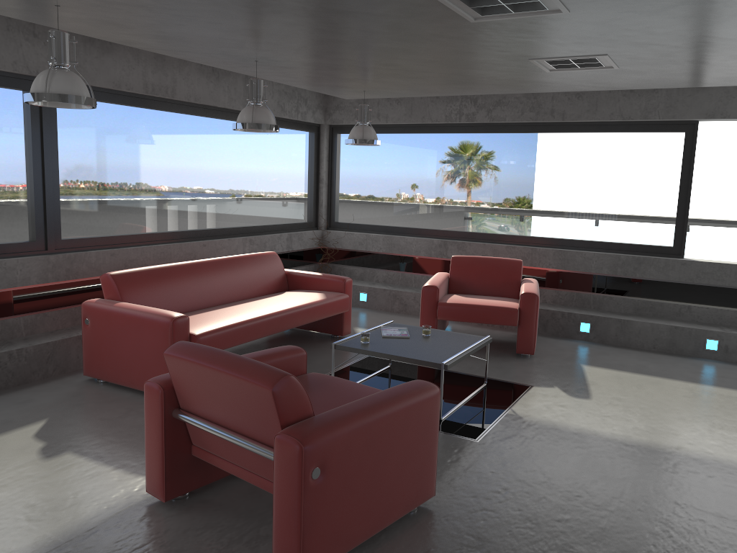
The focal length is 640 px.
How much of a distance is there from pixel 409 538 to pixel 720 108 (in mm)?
5797

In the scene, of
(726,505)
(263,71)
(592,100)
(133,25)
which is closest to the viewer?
(726,505)

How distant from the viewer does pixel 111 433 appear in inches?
165

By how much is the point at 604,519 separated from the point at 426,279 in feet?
17.5

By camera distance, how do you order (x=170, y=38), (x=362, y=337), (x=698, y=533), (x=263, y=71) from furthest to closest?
(x=263, y=71), (x=362, y=337), (x=170, y=38), (x=698, y=533)

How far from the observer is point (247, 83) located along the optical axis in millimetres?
7493

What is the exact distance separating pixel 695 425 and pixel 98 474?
4.09 metres

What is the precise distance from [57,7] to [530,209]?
18.7ft

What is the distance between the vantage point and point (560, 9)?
3.37m

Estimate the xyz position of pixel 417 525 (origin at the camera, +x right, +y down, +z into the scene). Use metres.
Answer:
(0.24, 1.25, 3.21)

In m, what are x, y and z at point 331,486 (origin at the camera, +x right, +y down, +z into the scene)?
(-0.16, 0.89, 2.71)

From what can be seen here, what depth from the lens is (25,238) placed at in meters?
5.47

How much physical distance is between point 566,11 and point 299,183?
581 centimetres

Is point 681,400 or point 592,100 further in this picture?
point 592,100

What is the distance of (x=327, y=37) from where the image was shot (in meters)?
4.26

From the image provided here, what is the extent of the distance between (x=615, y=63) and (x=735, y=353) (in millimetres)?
3464

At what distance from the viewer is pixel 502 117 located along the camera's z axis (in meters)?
7.75

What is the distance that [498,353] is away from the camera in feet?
21.5

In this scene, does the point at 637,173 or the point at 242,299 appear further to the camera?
the point at 637,173

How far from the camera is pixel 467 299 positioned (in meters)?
6.58

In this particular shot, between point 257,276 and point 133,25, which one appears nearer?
point 133,25

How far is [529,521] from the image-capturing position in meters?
3.28

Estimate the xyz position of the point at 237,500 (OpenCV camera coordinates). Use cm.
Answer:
(-70, 119, 340)
